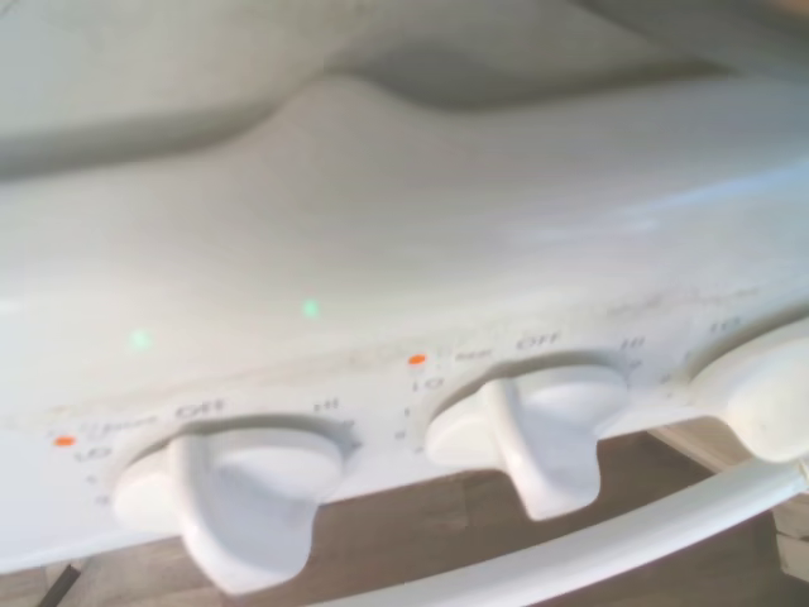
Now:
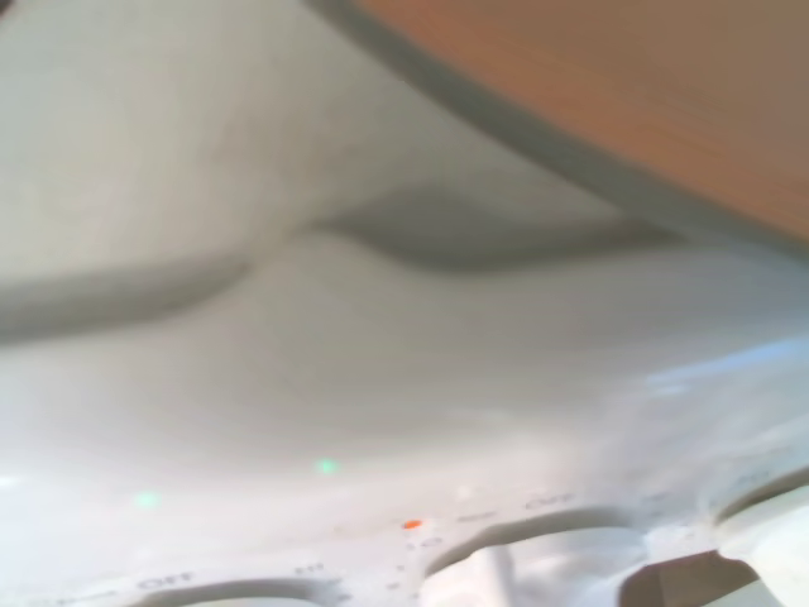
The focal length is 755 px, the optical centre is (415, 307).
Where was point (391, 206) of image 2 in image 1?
[396, 59]
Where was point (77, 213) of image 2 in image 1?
[112, 63]
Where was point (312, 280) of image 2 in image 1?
[330, 117]
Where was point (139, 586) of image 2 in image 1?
[176, 414]
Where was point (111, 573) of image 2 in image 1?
[156, 396]
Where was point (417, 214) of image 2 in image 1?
[421, 66]
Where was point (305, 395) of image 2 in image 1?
[327, 219]
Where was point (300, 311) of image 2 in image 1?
[320, 145]
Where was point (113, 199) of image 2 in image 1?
[143, 51]
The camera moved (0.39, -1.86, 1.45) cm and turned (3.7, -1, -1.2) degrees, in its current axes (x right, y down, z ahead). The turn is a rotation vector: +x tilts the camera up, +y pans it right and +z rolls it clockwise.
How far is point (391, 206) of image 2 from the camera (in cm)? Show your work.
Same point in image 1: (396, 59)
Lens distortion: small
Without the rotation = (396, 59) rotated by (-3.7, 1, 1.2) degrees = (414, 112)
Disparity in y = 112 − 206 = -94 px
Pixels from centre = 112 − 307 = -195 px
Depth = (focal length × move down − pixels from centre × move ahead) ÷ disparity = (755 × (-1.86) − (-195) × 1.45) ÷ (-94) = (-1404.3 − (-282.75)) ÷ (-94) = -1121.55 ÷ (-94) = 11.9 cm
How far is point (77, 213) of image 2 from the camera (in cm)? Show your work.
Same point in image 1: (112, 63)
Lens distortion: small
Without the rotation = (112, 63) rotated by (-3.7, 1, 1.2) degrees = (137, 111)
Disparity in y = 111 − 213 = -102 px
Pixels from centre = 111 − 307 = -196 px
Depth = (focal length × move down − pixels from centre × move ahead) ÷ disparity = (755 × (-1.86) − (-196) × 1.45) ÷ (-102) = (-1404.3 − (-284.2)) ÷ (-102) = -1120.1 ÷ (-102) = 11.0 cm
